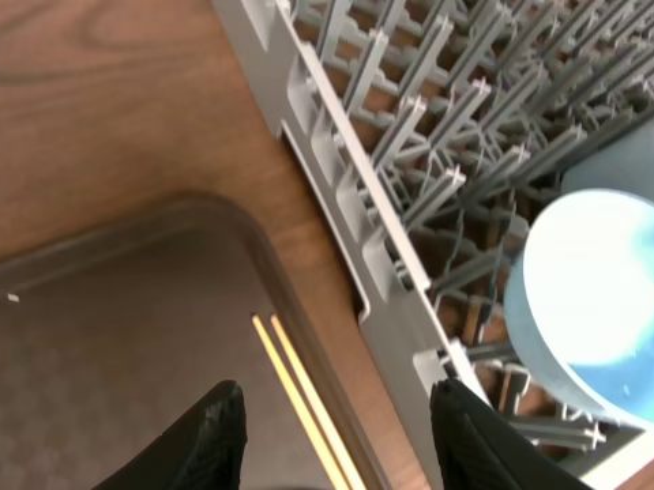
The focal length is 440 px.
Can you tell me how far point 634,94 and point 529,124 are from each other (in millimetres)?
140

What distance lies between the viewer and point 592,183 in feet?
1.08

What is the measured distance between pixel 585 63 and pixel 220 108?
27.9 centimetres

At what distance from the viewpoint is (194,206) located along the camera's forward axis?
315 millimetres

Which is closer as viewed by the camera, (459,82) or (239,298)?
(239,298)

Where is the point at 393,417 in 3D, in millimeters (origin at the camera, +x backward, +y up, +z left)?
(-299, -117, -45)

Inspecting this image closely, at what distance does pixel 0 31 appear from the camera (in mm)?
332

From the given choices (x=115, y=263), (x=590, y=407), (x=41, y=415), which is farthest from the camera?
(x=115, y=263)

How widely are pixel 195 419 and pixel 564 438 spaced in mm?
258

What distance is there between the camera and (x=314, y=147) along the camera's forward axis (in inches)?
11.29

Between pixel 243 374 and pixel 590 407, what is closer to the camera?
pixel 590 407

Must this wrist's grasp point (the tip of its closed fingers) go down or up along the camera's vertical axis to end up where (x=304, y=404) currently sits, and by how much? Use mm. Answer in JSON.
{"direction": "down", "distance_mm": 70}

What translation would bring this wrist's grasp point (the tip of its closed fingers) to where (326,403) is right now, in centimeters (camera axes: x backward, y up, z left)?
(-19.4, -7.0, 0.2)

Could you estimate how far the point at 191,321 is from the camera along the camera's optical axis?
290mm

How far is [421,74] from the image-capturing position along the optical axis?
341 mm

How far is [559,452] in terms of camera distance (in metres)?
0.31

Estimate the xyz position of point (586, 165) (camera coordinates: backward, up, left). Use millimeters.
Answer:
(-339, 62, -203)

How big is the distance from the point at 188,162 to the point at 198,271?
0.08m

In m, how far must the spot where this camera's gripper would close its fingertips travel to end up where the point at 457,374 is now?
0.14

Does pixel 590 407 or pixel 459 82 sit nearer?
pixel 590 407

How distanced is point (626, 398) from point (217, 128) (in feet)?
1.03

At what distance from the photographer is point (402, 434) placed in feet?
0.97

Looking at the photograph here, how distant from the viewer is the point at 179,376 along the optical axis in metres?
0.28

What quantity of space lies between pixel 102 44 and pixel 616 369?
0.41 meters

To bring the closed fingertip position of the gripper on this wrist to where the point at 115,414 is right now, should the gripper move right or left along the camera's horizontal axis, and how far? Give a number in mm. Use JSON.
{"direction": "left", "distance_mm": 128}

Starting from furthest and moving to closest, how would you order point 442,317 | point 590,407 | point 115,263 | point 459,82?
point 459,82
point 442,317
point 115,263
point 590,407

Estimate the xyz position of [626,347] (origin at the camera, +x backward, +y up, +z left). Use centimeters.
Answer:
(-23.7, -5.7, -16.5)
